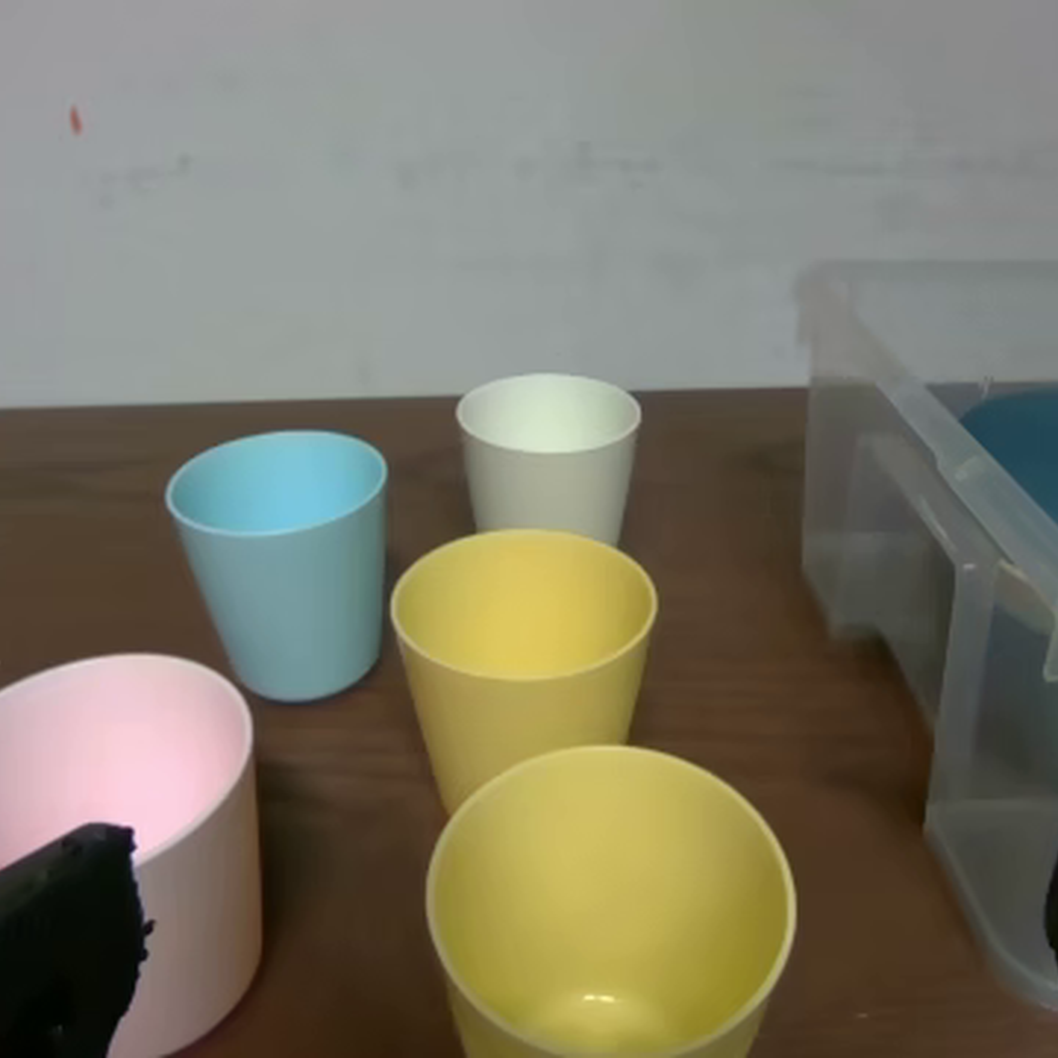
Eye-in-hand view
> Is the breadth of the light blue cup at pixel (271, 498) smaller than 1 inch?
nope
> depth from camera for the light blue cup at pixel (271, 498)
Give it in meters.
0.363 meters
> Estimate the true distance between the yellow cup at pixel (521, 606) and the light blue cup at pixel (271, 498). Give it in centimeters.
11.4 centimeters
